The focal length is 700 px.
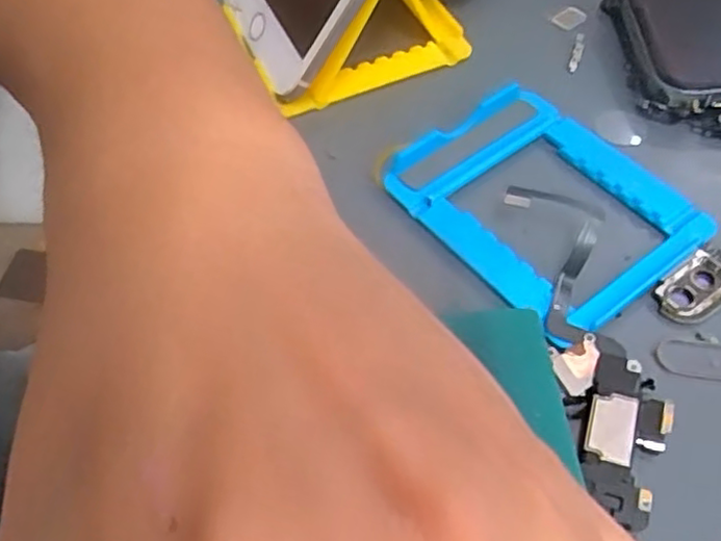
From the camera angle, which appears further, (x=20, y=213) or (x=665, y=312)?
(x=20, y=213)

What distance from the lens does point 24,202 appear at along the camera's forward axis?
1.130 m

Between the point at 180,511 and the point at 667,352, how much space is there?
6.41 inches

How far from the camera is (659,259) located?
0.215 metres

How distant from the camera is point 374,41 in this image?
0.895 feet

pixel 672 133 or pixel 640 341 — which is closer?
pixel 640 341

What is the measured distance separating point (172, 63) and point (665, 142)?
6.77 inches

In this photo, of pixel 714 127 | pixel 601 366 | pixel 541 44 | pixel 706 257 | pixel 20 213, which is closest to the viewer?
pixel 601 366

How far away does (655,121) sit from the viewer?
0.251 meters

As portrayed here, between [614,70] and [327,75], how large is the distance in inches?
4.30

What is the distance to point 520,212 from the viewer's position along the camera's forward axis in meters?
0.228

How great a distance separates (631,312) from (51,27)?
18.1 centimetres

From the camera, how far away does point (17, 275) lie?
1048 millimetres

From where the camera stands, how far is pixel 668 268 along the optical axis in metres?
0.213

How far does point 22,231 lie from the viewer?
1.102 metres

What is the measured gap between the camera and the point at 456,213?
0.226 m

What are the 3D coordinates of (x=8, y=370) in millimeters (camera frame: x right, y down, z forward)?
(-231, 66, 450)

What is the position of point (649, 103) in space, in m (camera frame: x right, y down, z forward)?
(0.101, -0.059, 0.249)

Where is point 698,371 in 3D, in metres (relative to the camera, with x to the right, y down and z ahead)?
(0.094, 0.028, 0.200)

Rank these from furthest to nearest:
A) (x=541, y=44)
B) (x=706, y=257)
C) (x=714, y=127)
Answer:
1. (x=541, y=44)
2. (x=714, y=127)
3. (x=706, y=257)

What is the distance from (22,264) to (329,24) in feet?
3.190

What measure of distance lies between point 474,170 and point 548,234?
0.032 metres

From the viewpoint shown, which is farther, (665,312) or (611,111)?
(611,111)
